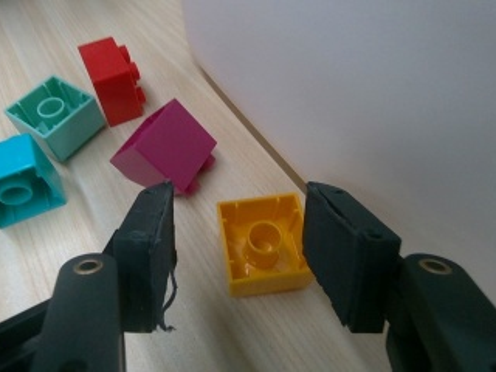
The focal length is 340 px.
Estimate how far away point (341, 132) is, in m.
0.106
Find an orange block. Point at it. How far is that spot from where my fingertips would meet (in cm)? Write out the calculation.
Where the fingertips would meet: at (236, 204), depth: about 11.2 cm
Orange block: at (259, 220), depth: about 13.2 cm
Forward = object depth - fingertip depth = 13.2 - 11.2 = 2.0 cm
Right of the fingertips: about 1.1 cm
Down from the fingertips: about 0.7 cm
Distance = sqrt(forward^2 + right^2 + down^2) = sqrt(2.0^2 + 1.1^2 + 0.7^2) = 2.4 cm
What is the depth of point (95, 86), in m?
0.160
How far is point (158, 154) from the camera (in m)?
0.140
